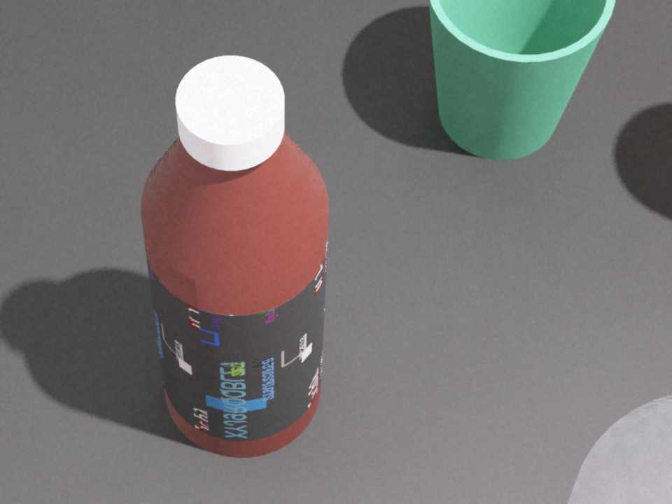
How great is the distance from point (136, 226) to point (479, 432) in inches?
6.09

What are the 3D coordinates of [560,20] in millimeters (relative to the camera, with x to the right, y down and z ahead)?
(87, -90, 682)

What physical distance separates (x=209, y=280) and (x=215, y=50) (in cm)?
22.1

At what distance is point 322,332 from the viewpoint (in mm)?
594

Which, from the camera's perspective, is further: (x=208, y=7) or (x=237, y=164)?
(x=208, y=7)

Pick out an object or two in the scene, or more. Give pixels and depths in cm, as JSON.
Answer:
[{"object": "bottle", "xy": [236, 264], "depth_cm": 51.5}]

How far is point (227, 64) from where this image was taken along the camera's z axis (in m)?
0.49

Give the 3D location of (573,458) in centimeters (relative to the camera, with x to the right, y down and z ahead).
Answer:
(8.6, 7.5, 63.3)

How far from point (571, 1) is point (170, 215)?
0.23 metres

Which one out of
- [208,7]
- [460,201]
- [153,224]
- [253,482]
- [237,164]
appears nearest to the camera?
[237,164]

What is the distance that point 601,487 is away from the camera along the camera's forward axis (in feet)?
1.35

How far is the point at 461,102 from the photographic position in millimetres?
666

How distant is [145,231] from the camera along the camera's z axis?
52.8 cm

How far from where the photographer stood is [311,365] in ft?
1.95

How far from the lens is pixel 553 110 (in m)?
0.67

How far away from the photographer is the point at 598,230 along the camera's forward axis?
0.68 meters

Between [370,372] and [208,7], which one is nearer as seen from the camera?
[370,372]

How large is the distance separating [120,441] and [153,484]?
0.02m
